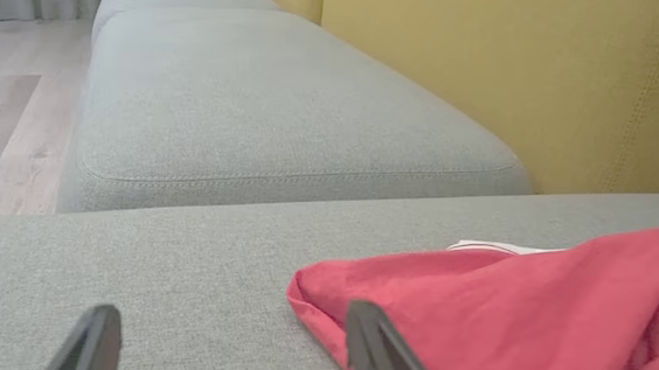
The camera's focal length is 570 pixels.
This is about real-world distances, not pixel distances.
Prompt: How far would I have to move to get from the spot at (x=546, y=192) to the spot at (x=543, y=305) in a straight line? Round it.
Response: About 55 cm apart.

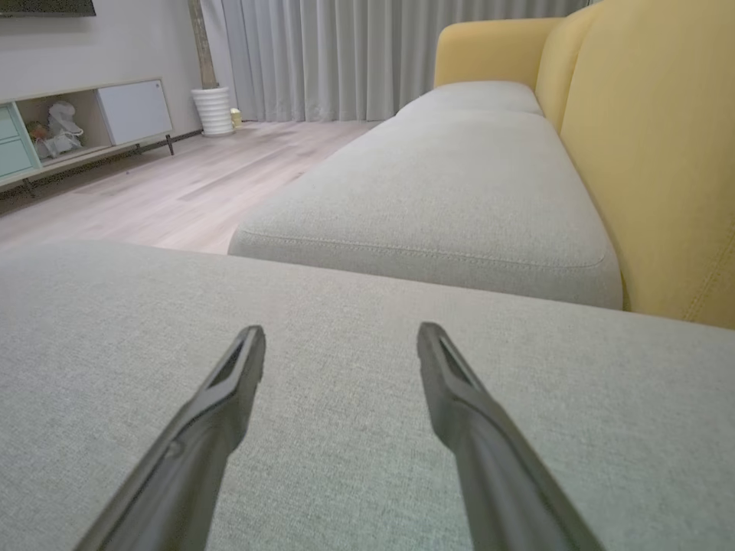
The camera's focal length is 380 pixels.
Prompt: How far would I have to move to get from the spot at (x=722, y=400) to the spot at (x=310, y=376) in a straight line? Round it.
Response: About 24 cm apart.

